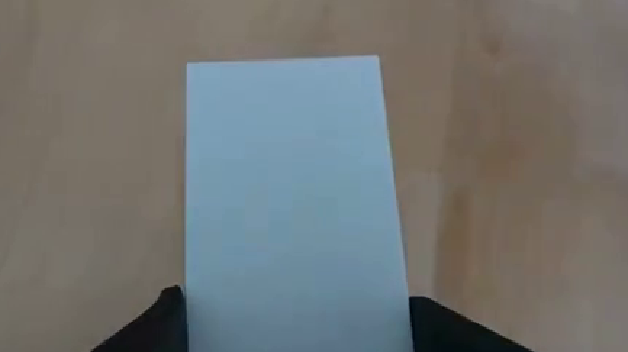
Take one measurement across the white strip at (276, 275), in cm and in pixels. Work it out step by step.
Real size ≈ 5.0 cm
Edges: (187, 275), (403, 275)
Size in the image = 403 − 187 = 216 px
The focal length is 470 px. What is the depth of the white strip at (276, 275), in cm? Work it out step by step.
Depth = focal length × real size / size in the image = 470 × 5.0 / 216 = 10.9 cm
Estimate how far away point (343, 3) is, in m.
0.15
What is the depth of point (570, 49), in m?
0.16
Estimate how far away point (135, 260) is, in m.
0.13
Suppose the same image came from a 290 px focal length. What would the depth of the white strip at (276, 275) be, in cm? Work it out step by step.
Depth = focal length × real size / size in the image = 290 × 5.0 / 216 = 6.7 cm
